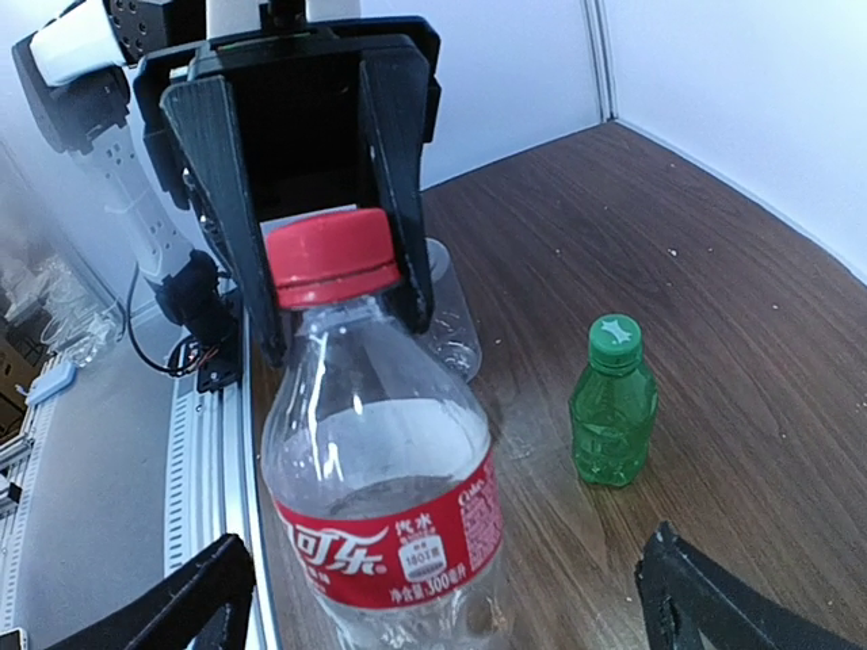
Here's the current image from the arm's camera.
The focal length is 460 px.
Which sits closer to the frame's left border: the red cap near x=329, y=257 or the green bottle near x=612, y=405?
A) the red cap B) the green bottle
A) the red cap
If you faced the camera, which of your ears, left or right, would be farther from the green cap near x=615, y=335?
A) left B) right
B) right
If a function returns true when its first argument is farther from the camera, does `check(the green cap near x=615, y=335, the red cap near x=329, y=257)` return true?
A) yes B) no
A) yes
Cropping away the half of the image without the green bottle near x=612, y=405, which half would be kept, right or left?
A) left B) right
B) right
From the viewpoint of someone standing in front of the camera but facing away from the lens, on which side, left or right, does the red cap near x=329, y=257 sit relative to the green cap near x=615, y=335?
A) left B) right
A) left
